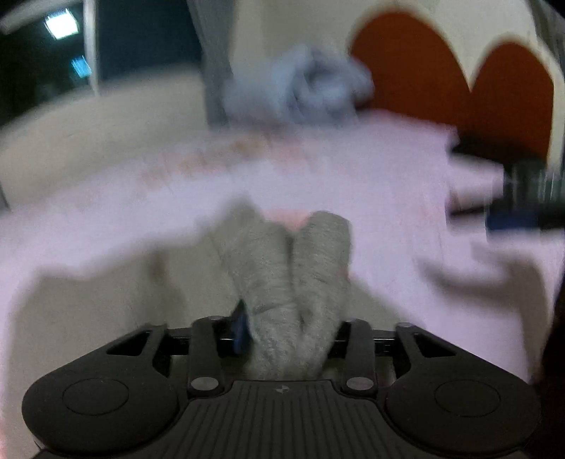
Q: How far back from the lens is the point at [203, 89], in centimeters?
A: 153.1 centimeters from the camera.
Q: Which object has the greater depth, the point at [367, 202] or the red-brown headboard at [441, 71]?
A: The red-brown headboard at [441, 71] is deeper.
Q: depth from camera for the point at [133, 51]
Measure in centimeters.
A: 114.9 centimeters.
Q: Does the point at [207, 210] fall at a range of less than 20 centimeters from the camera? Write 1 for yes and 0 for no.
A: 0
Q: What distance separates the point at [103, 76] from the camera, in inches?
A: 43.8 inches or so.
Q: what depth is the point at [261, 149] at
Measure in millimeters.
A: That's 661 millimeters.
